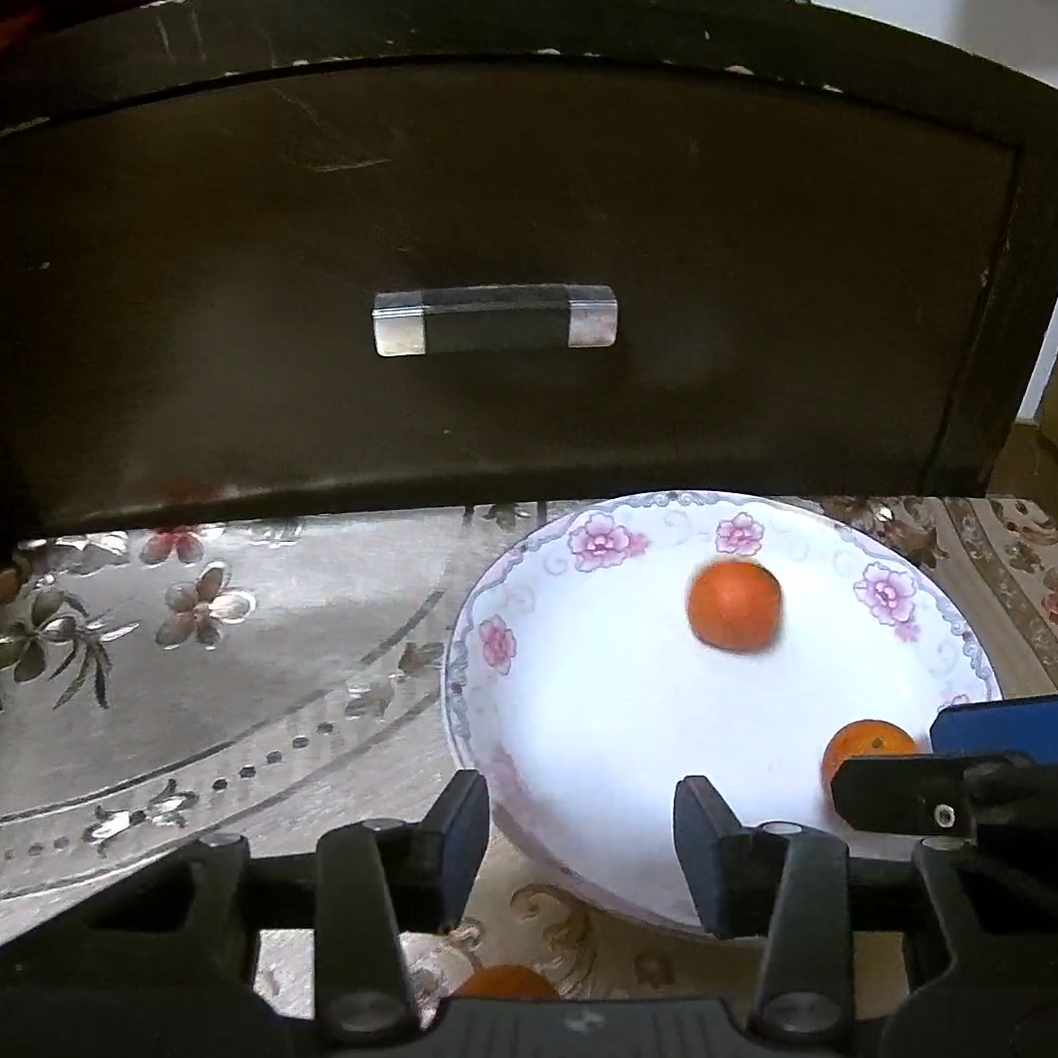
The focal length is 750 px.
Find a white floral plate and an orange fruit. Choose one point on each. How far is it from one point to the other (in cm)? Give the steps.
White floral plate: pixel (584, 693), depth ≈ 24.6 cm
Orange fruit: pixel (734, 603), depth ≈ 25.1 cm
Gap in the image plane ≈ 5.9 cm
Depth gap = 25.1 − 24.6 = 0.5 cm
Distance = √(gap in the image plane² + depth gap²) = √(5.9² + 0.5²) = 5.9 cm
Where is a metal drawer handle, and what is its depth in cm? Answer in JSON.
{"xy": [473, 318], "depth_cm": 25.0}
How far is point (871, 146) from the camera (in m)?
0.233
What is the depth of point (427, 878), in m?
0.100
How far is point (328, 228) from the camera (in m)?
0.230
